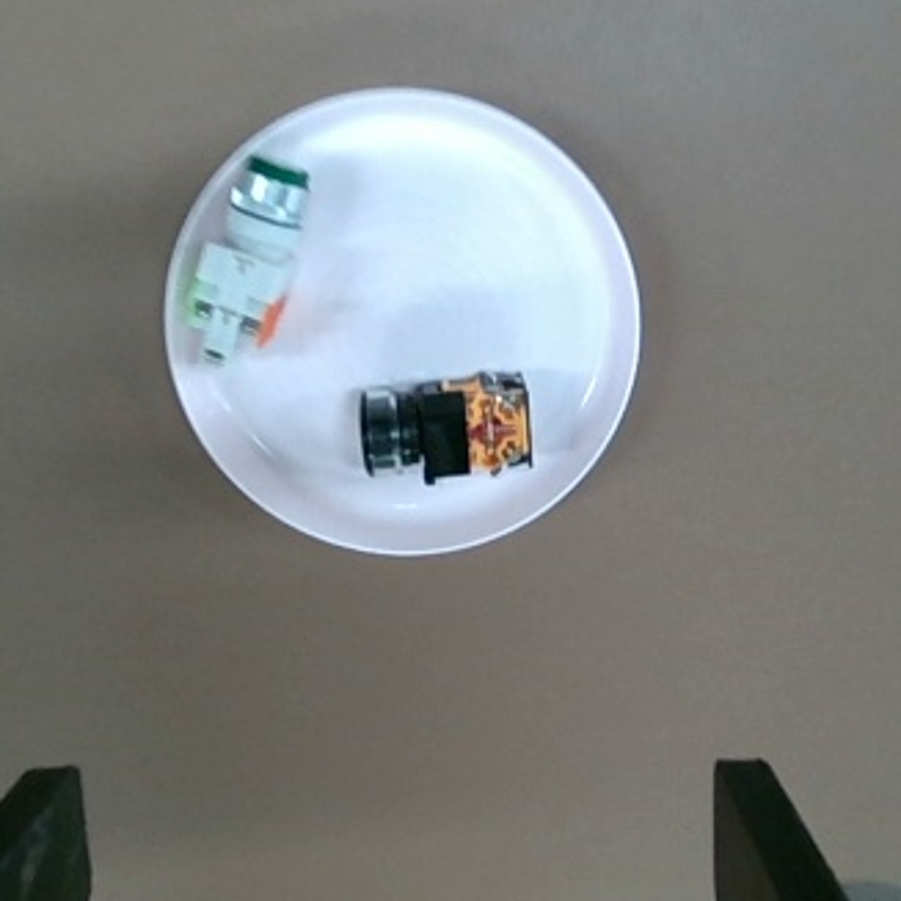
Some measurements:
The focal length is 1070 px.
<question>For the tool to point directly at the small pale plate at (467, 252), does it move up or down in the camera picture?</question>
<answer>up</answer>
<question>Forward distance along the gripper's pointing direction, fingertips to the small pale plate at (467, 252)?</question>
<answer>approximately 10.7 inches</answer>
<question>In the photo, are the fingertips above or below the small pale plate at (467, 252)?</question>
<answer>below</answer>
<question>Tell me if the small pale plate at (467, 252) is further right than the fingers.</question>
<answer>yes</answer>
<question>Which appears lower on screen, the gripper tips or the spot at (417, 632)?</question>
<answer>the gripper tips</answer>
